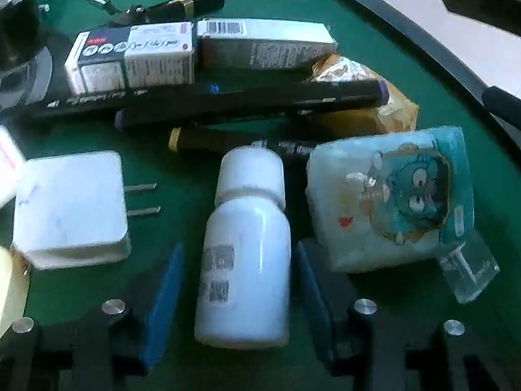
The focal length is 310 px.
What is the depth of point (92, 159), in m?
0.129
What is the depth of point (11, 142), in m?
0.124
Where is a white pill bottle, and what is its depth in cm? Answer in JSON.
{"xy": [241, 310], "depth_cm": 9.3}
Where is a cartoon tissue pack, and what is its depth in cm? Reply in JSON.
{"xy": [388, 200], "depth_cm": 11.6}
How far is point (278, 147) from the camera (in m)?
0.144
